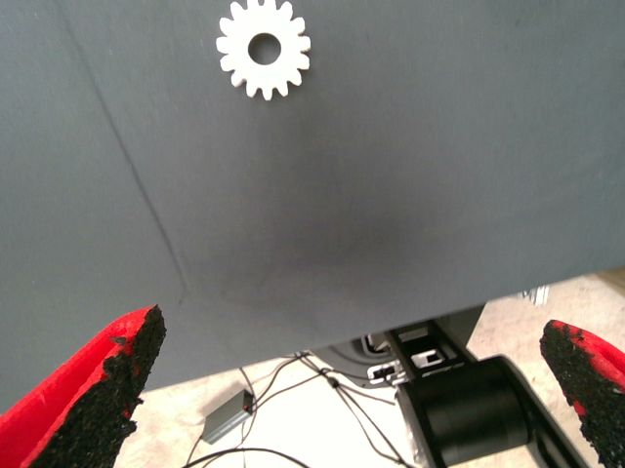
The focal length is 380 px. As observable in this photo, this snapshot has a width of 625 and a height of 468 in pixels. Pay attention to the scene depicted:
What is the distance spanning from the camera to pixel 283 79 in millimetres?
198

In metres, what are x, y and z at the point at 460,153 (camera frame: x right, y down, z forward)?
(0.087, -0.053, 0.235)

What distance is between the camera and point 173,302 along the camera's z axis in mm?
253

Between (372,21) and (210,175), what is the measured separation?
0.12 metres

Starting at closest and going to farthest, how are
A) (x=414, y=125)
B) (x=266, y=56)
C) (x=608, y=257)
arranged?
(x=266, y=56), (x=414, y=125), (x=608, y=257)

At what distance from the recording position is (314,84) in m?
0.21

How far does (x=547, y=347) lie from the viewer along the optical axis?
0.314 feet

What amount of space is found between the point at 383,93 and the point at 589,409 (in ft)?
0.59

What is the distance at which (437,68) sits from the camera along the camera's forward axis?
0.698 ft

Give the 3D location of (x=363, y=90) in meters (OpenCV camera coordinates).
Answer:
(0.025, -0.084, 0.213)

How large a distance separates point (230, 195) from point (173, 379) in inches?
5.86

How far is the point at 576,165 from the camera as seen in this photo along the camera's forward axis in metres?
0.25

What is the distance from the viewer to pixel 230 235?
0.24 metres

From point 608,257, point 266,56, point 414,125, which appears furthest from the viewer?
point 608,257

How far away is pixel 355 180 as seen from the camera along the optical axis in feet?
0.77

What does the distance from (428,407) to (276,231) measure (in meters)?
0.38

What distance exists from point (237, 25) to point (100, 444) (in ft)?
0.60

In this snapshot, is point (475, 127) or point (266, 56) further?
point (475, 127)

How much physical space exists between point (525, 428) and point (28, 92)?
1.918 feet

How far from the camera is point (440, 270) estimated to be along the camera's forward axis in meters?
0.27

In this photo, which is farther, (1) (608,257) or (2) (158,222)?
(1) (608,257)

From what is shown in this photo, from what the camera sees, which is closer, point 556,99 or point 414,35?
point 414,35

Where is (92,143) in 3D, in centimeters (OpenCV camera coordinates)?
(-12.4, -5.2, 20.7)
